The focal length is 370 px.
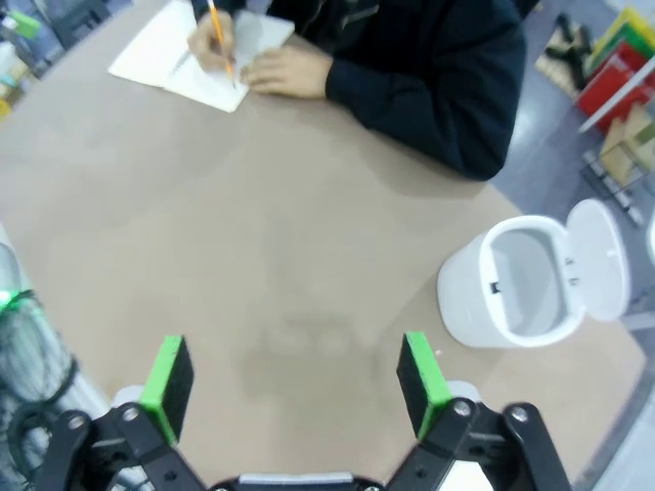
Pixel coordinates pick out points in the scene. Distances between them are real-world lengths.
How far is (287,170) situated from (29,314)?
0.589 metres

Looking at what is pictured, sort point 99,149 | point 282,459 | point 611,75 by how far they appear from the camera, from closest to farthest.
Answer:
point 282,459
point 99,149
point 611,75

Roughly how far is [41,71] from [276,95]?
2.150 meters

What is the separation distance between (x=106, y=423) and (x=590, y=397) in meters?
0.606

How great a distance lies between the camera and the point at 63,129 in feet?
1.644

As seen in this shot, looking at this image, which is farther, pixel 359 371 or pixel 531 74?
pixel 531 74

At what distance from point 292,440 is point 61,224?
1.502 feet

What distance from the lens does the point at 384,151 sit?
1.663 ft

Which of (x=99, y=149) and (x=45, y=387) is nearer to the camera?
(x=99, y=149)

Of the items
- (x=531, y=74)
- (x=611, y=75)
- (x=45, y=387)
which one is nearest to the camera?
(x=45, y=387)

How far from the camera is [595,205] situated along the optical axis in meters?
0.268

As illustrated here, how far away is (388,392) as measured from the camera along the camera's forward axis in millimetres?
434

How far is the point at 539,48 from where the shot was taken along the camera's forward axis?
1.703 meters

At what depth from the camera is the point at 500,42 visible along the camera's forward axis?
1.236 ft

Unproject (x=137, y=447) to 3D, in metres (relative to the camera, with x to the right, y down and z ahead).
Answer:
(-0.047, 0.048, 0.074)

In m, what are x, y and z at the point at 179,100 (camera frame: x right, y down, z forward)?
(-0.233, -0.241, 0.516)

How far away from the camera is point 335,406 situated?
429 mm

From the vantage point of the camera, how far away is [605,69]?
128.9 centimetres

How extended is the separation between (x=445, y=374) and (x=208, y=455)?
0.320m

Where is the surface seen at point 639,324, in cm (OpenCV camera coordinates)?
(85.9, 19.5, 75.6)

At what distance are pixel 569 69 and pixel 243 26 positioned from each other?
2.015m

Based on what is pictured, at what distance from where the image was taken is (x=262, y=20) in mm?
558

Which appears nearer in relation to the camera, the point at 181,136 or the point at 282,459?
the point at 282,459
